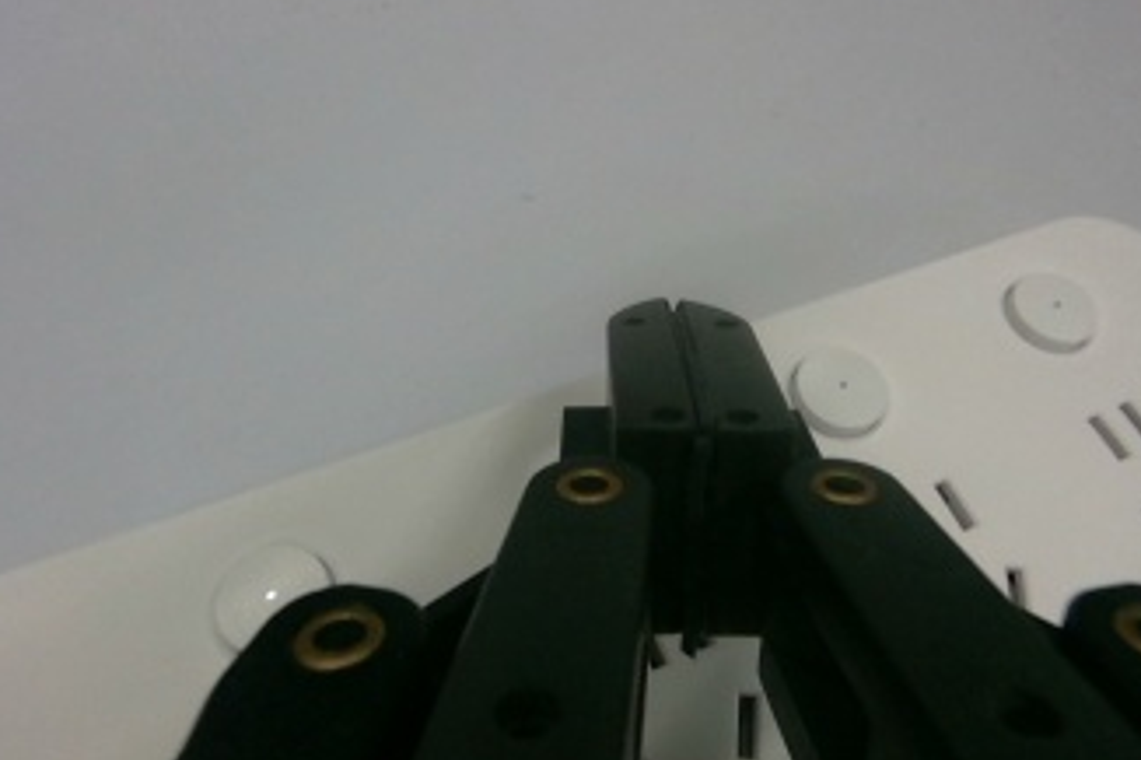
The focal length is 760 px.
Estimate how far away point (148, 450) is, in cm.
13.9
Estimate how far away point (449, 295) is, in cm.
16.0
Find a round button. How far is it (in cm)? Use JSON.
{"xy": [838, 383], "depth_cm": 11.7}
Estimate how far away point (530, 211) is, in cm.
17.2
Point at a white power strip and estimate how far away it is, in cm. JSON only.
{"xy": [1037, 376], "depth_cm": 12.2}
